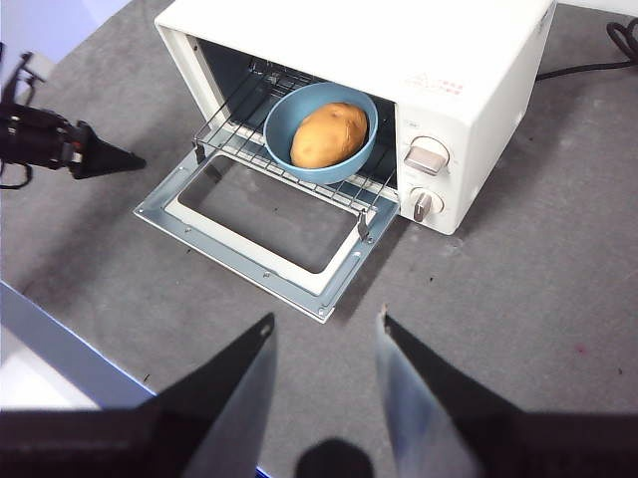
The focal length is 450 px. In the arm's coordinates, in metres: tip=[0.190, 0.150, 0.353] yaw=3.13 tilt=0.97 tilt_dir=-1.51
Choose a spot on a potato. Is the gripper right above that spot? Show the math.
Potato: pixel (329, 134)
Going straight down, the gripper lands at: (361, 475)
Error right in the image ≈ -0.017 m
Error up in the image ≈ 0.284 m
Image right, in the arm's axes = (cos(yaw), sin(yaw)) = (cos(3.13), sin(3.13)) = (-1.000, 0.012)
Image up, in the arm's axes = (-sin(yaw), cos(yaw)) = (-0.012, -1.000)
Move = error right · image right + error up · image up = -0.017 · (-1.000, 0.012) + 0.284 · (-0.012, -1.000) = (0.014, -0.284) m
Target = tip + move = (0.190, 0.150) + (0.014, -0.284) = (0.204, -0.134) m
Distance to move = √(0.014² + (-0.284)²) = 0.284 m
Lined up (within 0.02 m)? 0.284 ≥ 0.02, so no
